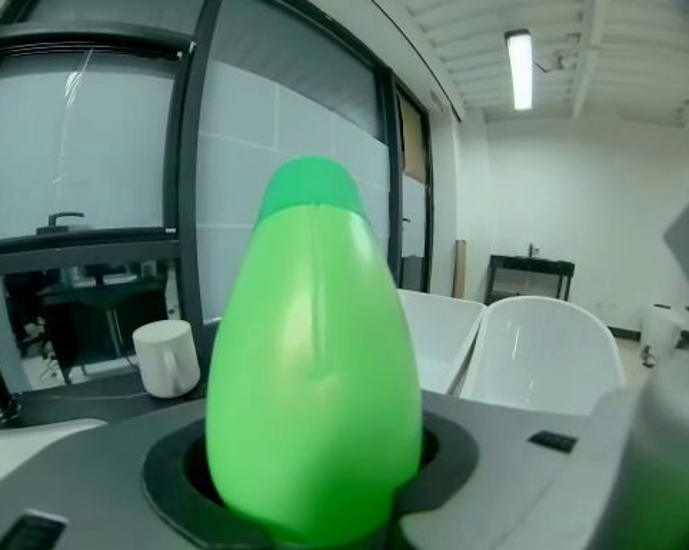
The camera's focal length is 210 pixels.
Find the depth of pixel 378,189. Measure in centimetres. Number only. 167.1
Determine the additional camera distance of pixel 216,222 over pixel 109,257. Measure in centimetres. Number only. 34.7
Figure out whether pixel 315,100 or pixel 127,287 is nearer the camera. pixel 127,287
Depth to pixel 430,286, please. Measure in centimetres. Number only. 263.9
